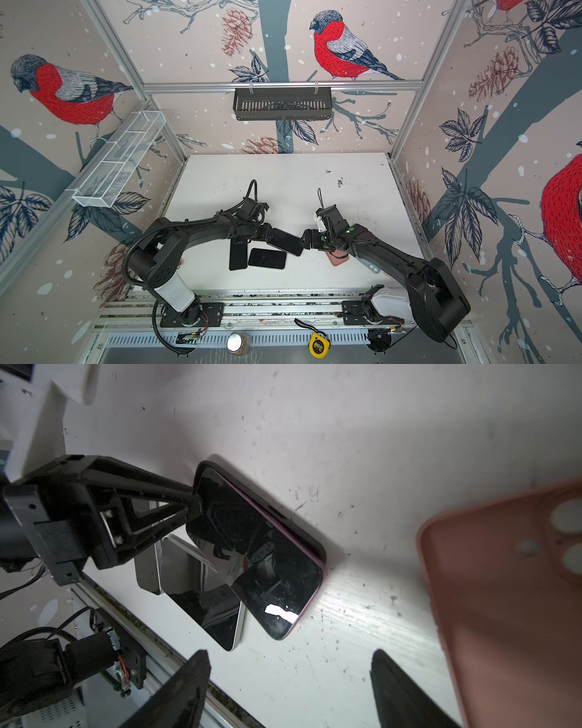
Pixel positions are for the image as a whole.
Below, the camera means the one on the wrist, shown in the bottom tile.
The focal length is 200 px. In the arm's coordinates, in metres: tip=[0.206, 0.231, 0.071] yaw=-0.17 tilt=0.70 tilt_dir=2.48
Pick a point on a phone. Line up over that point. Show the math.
Phone: pixel (262, 559)
Spot straight below the gripper: (341, 605)
Offset right in the image: about -0.063 m
Offset up in the image: about 0.026 m
Image right, in the arm's axes = (cos(yaw), sin(yaw)) = (cos(-0.17), sin(-0.17)) = (0.986, -0.169)
Image up, in the arm's axes = (-sin(yaw), cos(yaw)) = (0.169, 0.986)
Move = offset right * image right + offset up * image up = -0.063 * (0.986, -0.169) + 0.026 * (0.169, 0.986) = (-0.058, 0.036) m
New position = tip + move = (0.206, 0.231) + (-0.058, 0.036) = (0.148, 0.267) m
Length of the move = sqrt((-0.058)^2 + 0.036^2) = 0.068 m
Already lined up (within 0.02 m)? 0.068 >= 0.02, so no
